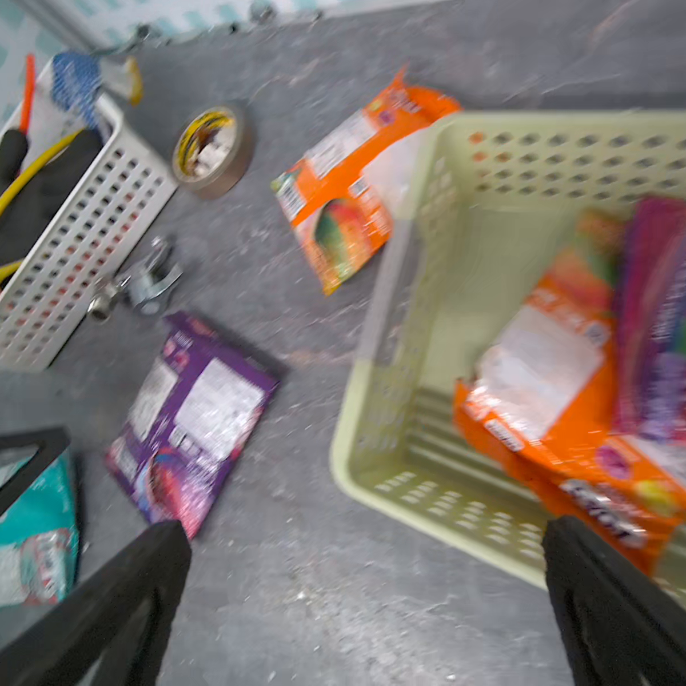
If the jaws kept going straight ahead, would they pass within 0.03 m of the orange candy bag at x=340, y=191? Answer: No.
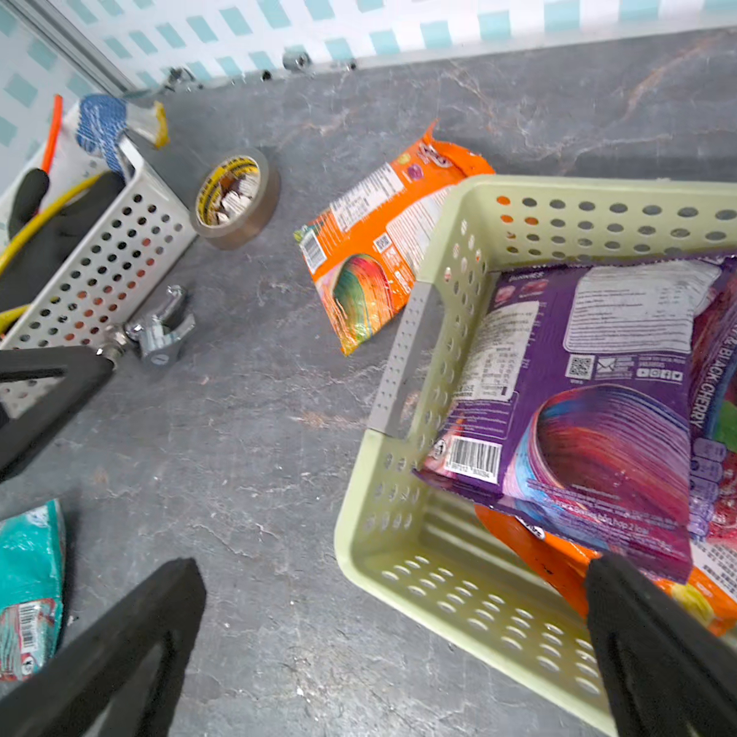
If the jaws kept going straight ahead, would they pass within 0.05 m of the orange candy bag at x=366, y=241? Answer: Yes.
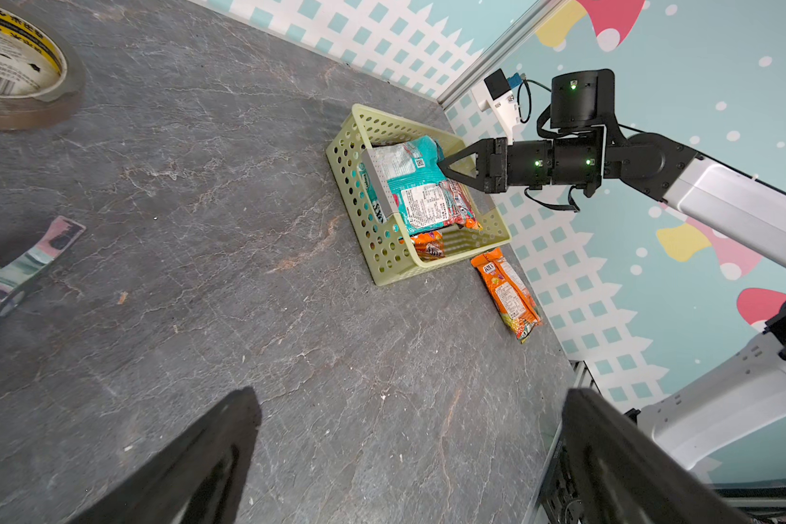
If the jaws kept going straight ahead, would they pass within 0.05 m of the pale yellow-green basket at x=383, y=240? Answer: No.
